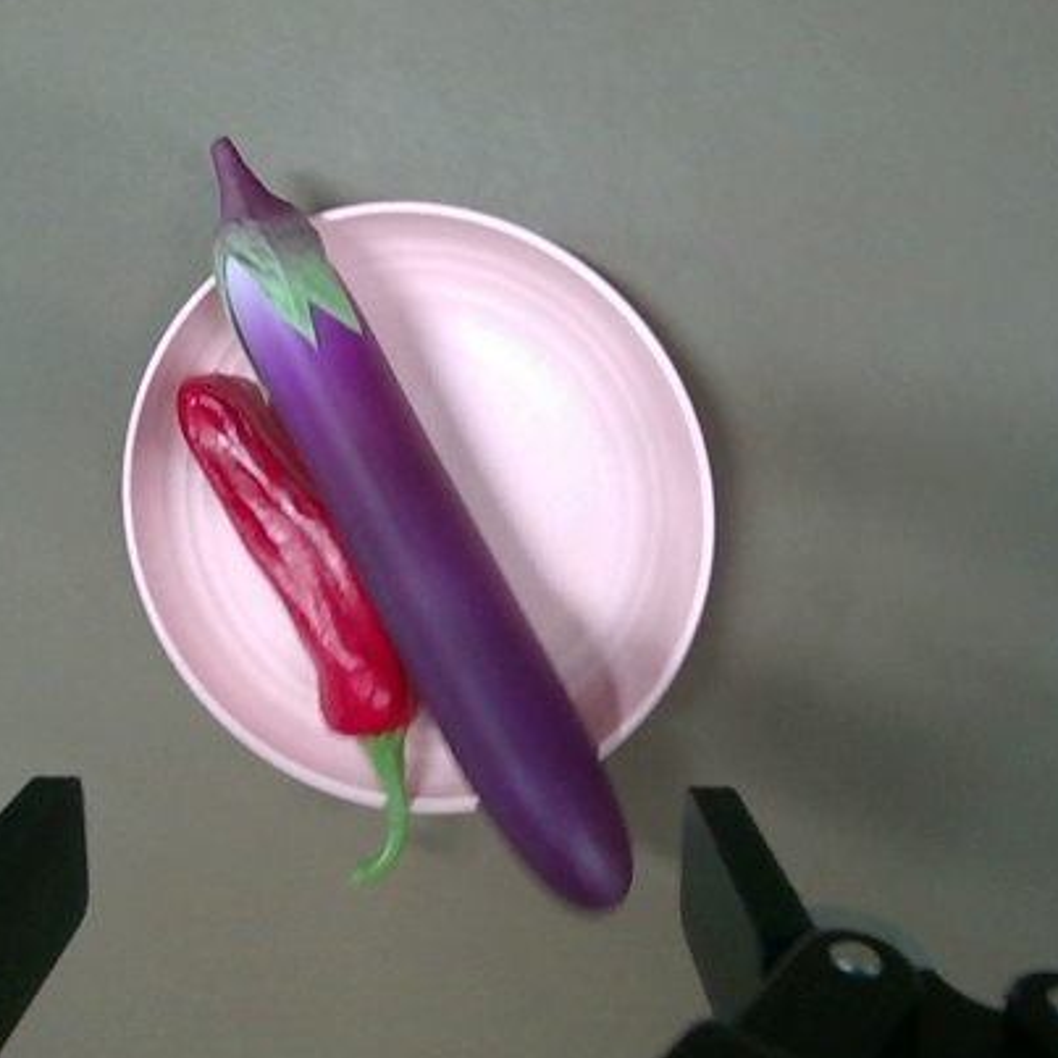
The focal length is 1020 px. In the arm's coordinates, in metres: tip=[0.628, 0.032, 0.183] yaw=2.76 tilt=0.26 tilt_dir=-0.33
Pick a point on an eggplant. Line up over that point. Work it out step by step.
Eggplant: at (413, 529)
Spot straight below the gripper: (558, 590)
Error right in the image ~ -0.033 m
Error up in the image ~ 0.029 m
Image right, in the arm's axes = (cos(yaw), sin(yaw)) = (cos(2.76), sin(2.76)) = (-0.928, 0.372)
Image up, in the arm's axes = (-sin(yaw), cos(yaw)) = (-0.372, -0.928)
Move = error right * image right + error up * image up = -0.033 * (-0.928, 0.372) + 0.029 * (-0.372, -0.928) = (0.020, -0.039) m
Goal = tip + move = (0.628, 0.032) + (0.020, -0.039) = (0.648, -0.007) m
Distance to move = sqrt(0.020**2 + (-0.039)**2) = 0.044 m
Lined up already (within 0.02 m)? 0.044 >= 0.02, so no
